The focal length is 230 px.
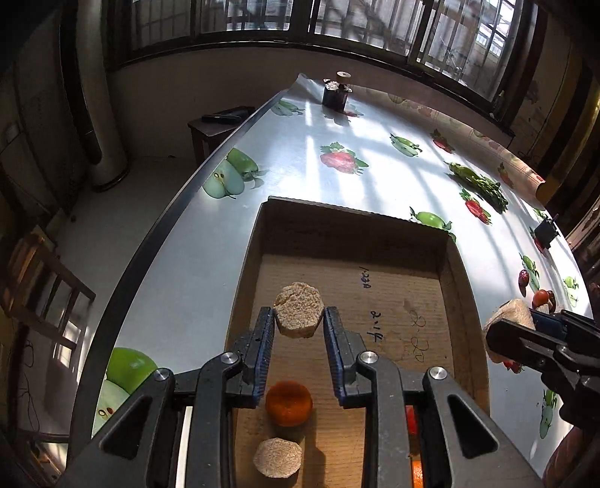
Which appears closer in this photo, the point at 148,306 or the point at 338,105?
the point at 148,306

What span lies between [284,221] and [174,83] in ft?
4.63

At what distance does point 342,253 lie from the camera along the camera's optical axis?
0.716ft

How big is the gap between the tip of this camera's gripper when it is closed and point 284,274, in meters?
0.07

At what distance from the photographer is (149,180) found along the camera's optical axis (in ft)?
4.25

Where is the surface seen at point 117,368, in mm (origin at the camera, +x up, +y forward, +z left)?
(-84, 112, 132)

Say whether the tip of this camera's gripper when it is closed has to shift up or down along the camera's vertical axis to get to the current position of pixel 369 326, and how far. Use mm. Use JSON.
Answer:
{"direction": "down", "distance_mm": 26}

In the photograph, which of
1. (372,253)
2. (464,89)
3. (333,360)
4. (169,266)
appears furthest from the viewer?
(464,89)

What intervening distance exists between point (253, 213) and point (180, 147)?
1.51m

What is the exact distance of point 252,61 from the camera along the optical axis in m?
0.86

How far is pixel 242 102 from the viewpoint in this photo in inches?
41.66

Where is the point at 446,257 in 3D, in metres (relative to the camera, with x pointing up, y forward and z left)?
(-0.005, 0.214, -0.160)

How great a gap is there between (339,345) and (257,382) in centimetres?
3.3

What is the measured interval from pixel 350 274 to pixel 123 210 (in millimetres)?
1508

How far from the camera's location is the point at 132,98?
97.5 cm

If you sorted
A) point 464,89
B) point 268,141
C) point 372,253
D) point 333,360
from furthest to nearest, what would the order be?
point 464,89
point 268,141
point 372,253
point 333,360

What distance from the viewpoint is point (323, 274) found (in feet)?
0.67

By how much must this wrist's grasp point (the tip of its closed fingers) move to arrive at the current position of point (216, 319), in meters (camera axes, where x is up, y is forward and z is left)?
(-0.017, 0.037, 0.065)

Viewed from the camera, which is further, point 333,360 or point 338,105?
point 338,105

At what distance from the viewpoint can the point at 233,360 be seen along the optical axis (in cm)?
7.2

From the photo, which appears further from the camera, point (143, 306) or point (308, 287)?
point (143, 306)

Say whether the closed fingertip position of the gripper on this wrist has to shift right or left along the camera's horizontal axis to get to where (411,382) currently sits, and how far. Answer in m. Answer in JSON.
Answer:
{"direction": "right", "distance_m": 0.038}

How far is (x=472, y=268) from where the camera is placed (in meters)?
0.24

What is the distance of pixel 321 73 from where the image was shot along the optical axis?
88.0cm

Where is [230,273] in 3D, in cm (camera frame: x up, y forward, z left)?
(-1.8, 19.2, 5.9)

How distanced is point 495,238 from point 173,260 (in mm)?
451

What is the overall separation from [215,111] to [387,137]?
3.736 feet
